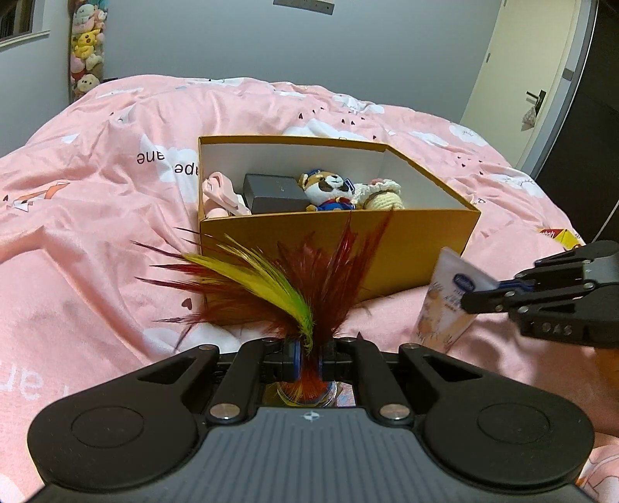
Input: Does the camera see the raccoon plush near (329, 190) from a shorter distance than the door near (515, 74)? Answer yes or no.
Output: yes
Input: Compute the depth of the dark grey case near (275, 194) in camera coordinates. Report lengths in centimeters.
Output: 36
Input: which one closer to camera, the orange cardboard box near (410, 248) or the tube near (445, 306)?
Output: tube
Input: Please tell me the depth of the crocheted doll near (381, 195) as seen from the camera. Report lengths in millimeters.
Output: 375
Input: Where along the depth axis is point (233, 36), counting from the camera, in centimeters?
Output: 149
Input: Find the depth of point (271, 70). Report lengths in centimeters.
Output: 173
